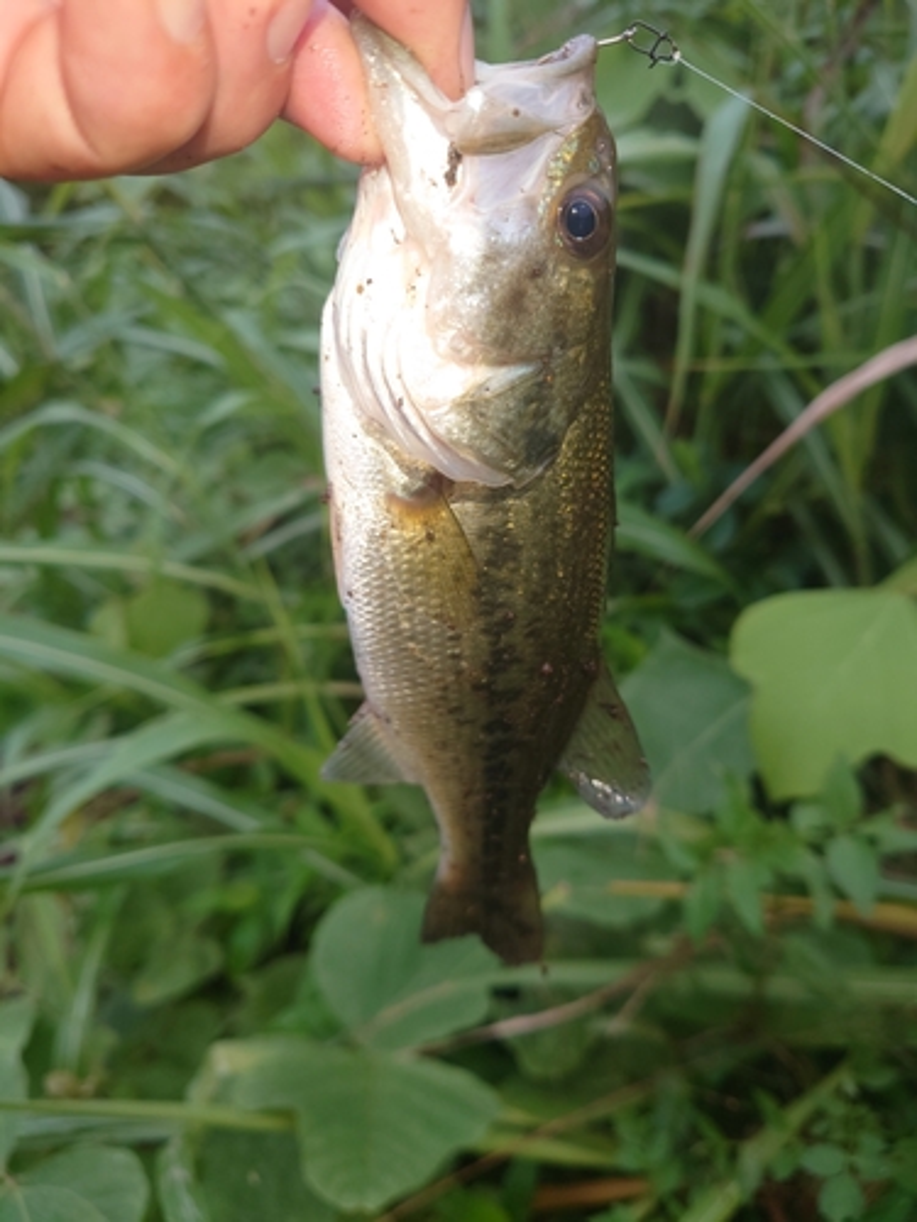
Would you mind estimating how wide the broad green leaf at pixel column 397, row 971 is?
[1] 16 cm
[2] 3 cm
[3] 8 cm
[3] 8 cm
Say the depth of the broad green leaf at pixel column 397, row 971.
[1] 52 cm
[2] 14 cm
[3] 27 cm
[1] 52 cm
